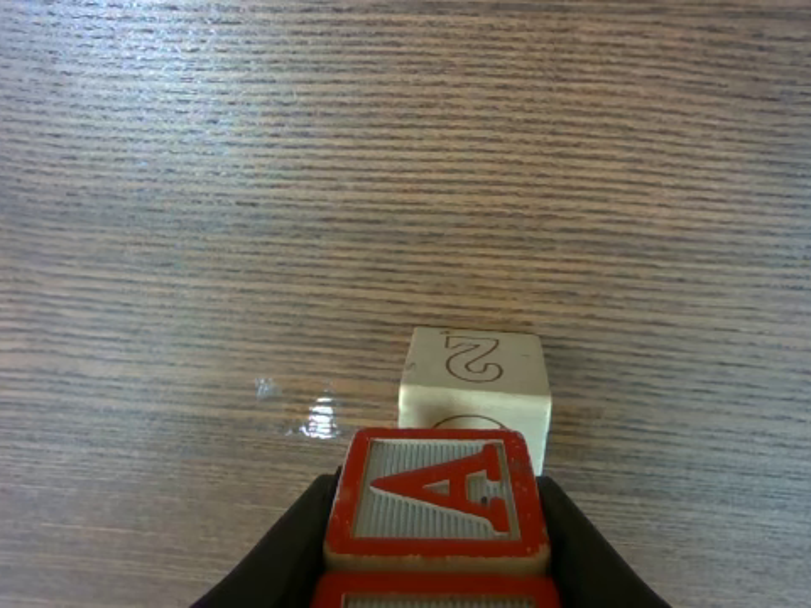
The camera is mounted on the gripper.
Prompt: How should the jaws travel relative to themselves to get to the block located at [475, 382]?
Response: 7 millimetres to the right, 10 millimetres up and 23 millimetres forward

